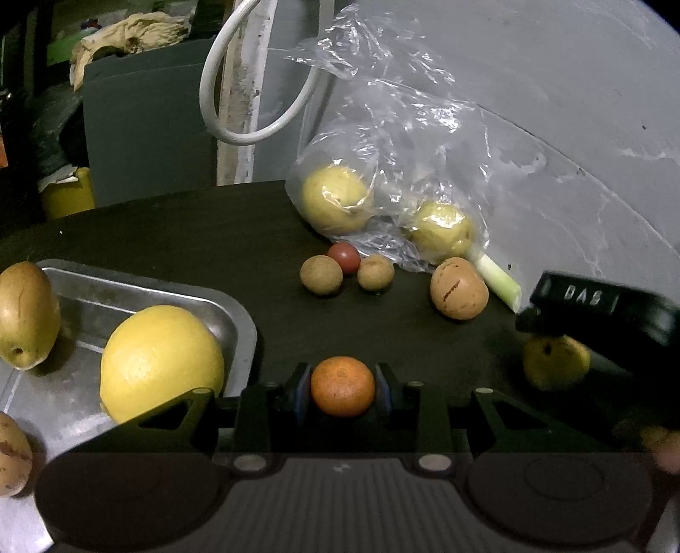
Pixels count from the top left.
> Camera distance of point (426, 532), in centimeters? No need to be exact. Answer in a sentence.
From the viewpoint of this photo, point (426, 532) is 4 cm away.
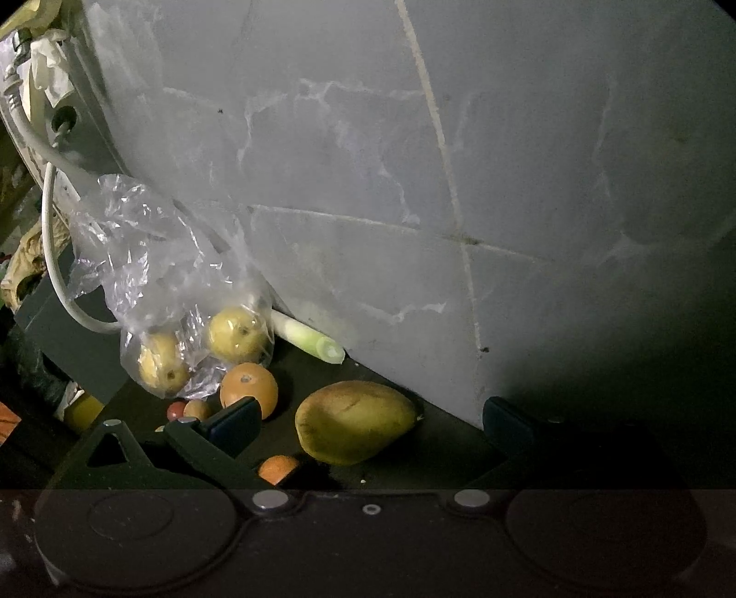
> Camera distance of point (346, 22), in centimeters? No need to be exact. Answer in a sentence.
From the viewpoint of this photo, point (346, 22) is 7 cm away.
